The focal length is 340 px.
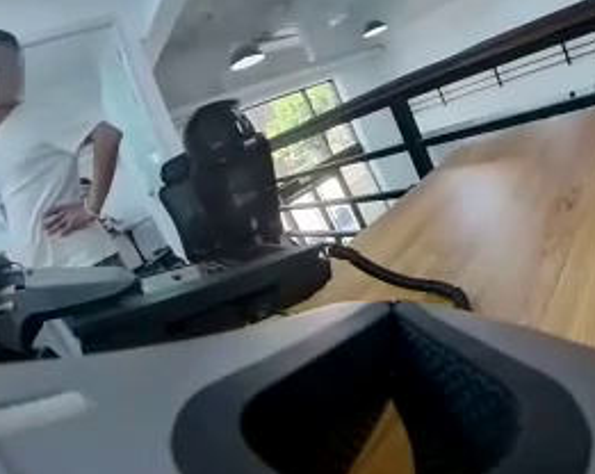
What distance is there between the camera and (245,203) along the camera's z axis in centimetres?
117.3

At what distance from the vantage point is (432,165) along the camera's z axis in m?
1.115

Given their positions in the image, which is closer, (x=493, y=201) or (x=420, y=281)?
(x=420, y=281)

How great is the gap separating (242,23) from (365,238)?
533.5cm

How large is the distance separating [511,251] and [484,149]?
1.390 feet

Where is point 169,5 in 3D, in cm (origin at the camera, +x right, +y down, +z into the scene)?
(-97.2, -149.6, 206.6)

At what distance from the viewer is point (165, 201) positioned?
7.828ft

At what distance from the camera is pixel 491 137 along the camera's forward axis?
71.4 centimetres

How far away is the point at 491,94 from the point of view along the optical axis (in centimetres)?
465.4

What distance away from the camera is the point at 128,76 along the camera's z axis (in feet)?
8.050

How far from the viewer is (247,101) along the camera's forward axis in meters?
5.120

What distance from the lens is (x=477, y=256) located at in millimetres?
382

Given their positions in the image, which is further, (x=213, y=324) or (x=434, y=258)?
(x=434, y=258)

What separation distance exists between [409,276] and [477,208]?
0.179m

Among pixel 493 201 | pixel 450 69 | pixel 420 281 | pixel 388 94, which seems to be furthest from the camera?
pixel 388 94

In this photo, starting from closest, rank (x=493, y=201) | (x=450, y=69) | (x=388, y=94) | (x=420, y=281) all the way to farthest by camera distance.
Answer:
(x=420, y=281)
(x=493, y=201)
(x=450, y=69)
(x=388, y=94)

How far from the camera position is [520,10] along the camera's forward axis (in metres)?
3.576

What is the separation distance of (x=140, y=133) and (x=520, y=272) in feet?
9.522

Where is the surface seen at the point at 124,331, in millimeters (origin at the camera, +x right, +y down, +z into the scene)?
(-117, 67, 243)

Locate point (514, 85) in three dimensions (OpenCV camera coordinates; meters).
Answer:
(3.343, -2.267, 4.316)

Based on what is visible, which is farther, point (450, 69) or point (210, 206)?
point (210, 206)

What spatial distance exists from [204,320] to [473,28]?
229.17 inches

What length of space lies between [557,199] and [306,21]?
19.232 ft
